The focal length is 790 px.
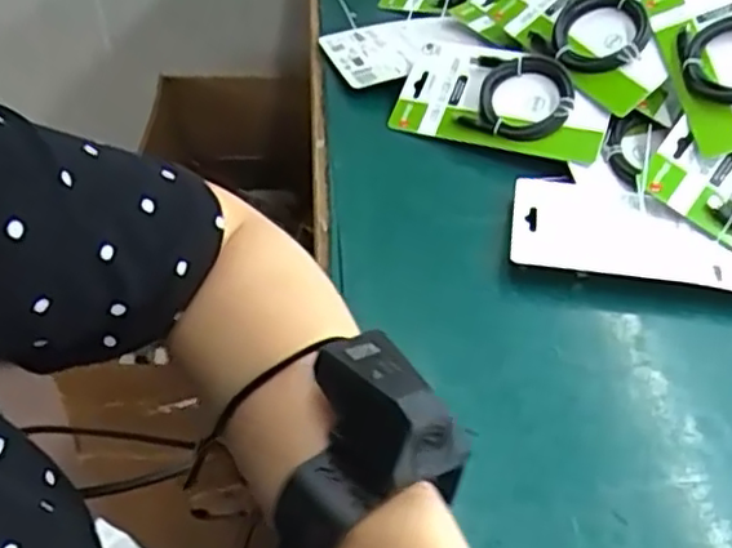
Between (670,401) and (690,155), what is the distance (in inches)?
8.08

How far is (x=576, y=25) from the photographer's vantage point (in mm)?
660

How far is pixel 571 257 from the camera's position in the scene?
53.5cm

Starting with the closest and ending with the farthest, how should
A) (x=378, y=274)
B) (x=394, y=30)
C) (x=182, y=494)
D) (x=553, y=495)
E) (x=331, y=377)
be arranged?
(x=331, y=377), (x=553, y=495), (x=378, y=274), (x=394, y=30), (x=182, y=494)

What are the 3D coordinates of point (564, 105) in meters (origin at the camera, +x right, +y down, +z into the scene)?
(0.157, -0.134, 0.611)

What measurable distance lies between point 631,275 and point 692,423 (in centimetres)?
12.5

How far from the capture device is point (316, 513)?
0.285 metres

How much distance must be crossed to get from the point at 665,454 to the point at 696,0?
15.43 inches

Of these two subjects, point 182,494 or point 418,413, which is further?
point 182,494

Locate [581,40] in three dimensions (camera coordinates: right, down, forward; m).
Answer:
(0.184, -0.200, 0.659)

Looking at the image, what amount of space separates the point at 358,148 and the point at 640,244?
0.768ft

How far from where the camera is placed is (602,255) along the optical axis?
538 mm

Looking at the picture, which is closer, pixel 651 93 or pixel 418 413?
pixel 418 413

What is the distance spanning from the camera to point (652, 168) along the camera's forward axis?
57.9 centimetres

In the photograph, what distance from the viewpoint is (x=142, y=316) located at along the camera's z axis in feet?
1.115

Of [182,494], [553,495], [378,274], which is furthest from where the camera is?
[182,494]

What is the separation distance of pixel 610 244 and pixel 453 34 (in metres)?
0.274

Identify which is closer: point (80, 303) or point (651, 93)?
point (80, 303)

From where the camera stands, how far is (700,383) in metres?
0.470

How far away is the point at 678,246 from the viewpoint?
1.788ft

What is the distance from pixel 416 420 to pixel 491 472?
19.2 centimetres

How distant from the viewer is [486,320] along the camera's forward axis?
51.6 centimetres

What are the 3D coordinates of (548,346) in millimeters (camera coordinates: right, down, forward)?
(115, 46, 487)
